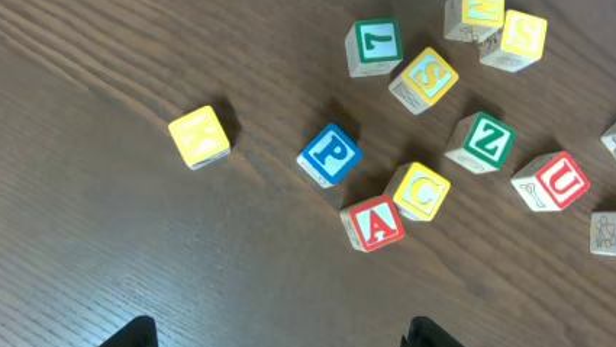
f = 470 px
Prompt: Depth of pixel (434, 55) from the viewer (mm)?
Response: about 325 millimeters

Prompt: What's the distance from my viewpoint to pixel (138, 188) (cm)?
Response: about 31.9 centimeters

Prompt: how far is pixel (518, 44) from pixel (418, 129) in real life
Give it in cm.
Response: about 8.8 centimeters

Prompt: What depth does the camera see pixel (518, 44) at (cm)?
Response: about 33.5 centimeters

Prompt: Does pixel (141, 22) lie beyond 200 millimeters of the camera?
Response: yes

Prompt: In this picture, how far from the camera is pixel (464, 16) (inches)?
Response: about 13.1 inches

